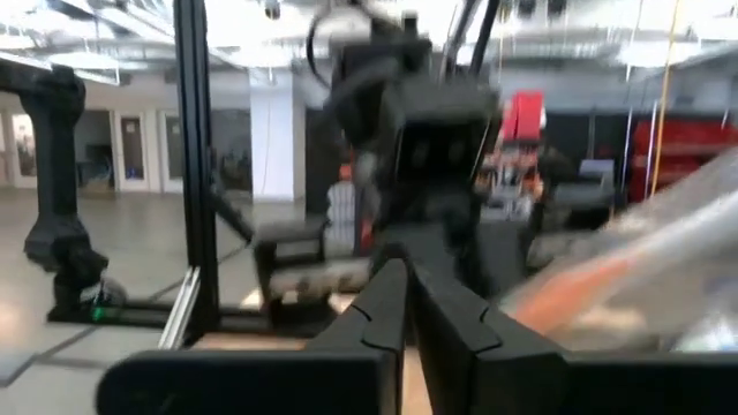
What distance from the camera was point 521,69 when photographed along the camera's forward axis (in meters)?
4.401

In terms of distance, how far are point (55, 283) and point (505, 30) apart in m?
4.589

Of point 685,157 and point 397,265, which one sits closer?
point 397,265

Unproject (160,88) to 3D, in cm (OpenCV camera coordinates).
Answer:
(-257.0, -147.5, 449.3)

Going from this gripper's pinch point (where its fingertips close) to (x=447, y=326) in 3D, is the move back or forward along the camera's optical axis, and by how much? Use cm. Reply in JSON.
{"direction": "back", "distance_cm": 3.9}

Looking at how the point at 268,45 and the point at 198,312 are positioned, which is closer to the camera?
the point at 198,312

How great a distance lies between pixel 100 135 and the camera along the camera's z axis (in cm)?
459.0

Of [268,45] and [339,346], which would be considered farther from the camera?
[268,45]

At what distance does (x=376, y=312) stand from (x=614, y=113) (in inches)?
204.31

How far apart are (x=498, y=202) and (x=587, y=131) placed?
3.041 meters

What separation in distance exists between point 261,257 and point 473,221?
0.346 ft

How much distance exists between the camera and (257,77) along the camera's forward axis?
470.8cm

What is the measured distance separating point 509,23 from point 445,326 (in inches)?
189.22

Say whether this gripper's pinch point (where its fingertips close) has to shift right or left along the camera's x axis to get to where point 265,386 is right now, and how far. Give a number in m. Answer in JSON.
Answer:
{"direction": "left", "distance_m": 0.021}

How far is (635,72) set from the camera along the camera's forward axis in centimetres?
427.8

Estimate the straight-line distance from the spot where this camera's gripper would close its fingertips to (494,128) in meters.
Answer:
0.102

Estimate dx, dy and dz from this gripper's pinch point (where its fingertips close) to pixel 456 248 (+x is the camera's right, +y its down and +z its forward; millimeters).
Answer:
(32, 1, 77)

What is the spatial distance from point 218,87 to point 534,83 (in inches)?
155.59

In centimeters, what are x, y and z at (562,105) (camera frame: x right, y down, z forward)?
(227.6, -123.4, 439.6)

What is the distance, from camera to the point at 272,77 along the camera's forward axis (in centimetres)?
471.7

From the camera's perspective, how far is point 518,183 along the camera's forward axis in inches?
80.98

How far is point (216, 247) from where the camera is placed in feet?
1.928

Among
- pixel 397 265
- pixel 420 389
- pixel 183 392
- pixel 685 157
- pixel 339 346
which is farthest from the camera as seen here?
pixel 685 157

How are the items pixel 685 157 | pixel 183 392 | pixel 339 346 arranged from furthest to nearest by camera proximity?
pixel 685 157 > pixel 339 346 > pixel 183 392

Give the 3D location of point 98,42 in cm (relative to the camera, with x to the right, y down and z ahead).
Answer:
(-320.1, -195.9, 430.5)

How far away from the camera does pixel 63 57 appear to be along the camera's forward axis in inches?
169.18

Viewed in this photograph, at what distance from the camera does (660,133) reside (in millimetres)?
3836
